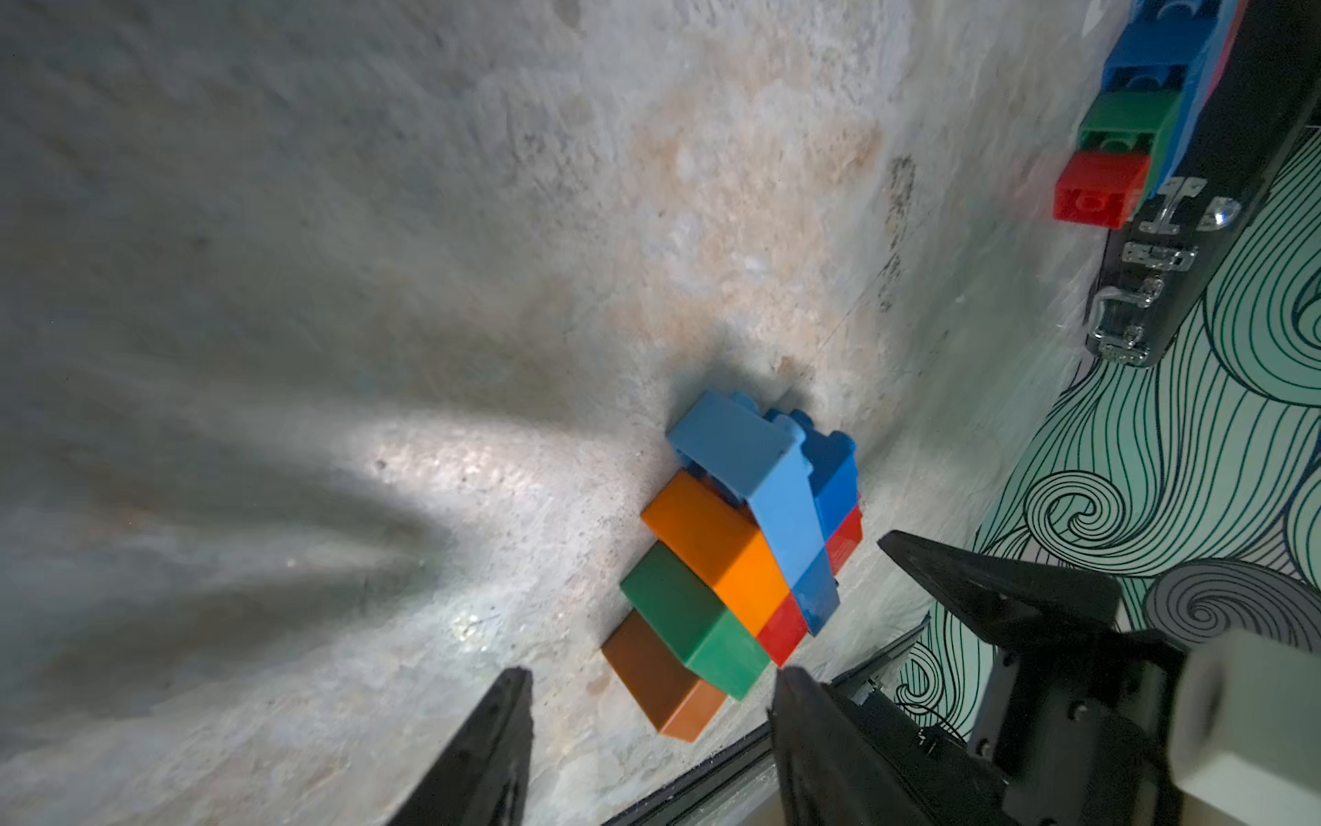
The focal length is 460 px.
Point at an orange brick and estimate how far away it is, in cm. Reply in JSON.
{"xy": [713, 537], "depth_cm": 12.4}
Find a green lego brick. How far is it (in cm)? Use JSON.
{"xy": [1130, 122], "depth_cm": 22.6}
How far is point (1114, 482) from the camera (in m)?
0.618
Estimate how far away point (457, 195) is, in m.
0.073
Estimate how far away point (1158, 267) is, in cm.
37.2
